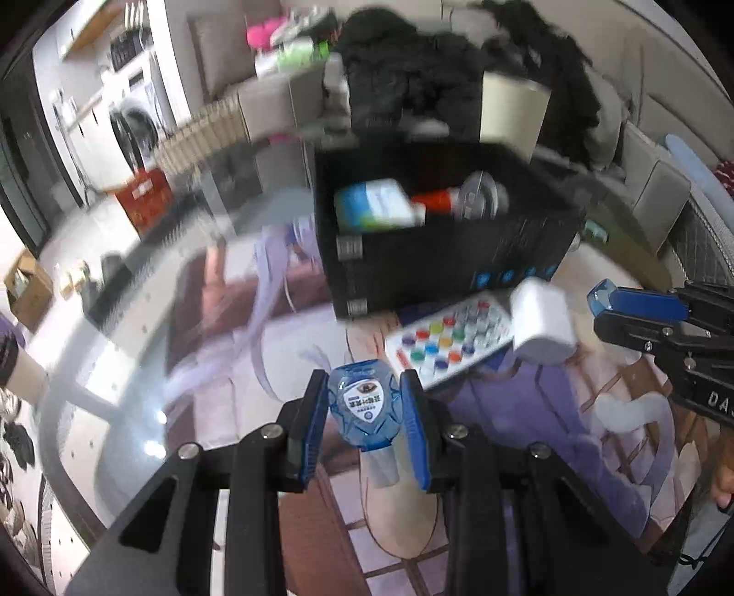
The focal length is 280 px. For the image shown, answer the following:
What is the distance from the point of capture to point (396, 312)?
0.188 meters

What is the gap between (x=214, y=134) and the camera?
2.471 ft

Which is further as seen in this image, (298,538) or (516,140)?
(516,140)

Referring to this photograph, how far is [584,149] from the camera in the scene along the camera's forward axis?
20.13 inches

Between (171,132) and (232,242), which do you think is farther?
(171,132)

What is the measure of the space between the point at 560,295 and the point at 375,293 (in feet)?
0.409

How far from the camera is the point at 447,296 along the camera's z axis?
0.185 metres

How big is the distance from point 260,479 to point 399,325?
0.139 m

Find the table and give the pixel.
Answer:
(115, 404)

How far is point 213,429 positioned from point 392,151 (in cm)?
24.1

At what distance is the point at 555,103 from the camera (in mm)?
450

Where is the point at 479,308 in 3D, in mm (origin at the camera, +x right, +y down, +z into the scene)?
(77, 2, 178)

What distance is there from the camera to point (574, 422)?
5.16 inches

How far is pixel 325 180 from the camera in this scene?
0.208 metres

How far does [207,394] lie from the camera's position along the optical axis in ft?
0.520

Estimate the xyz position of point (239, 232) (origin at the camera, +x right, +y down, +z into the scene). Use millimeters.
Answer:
(-126, -73, 256)

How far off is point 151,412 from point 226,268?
0.450 feet

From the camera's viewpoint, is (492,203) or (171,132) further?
(171,132)
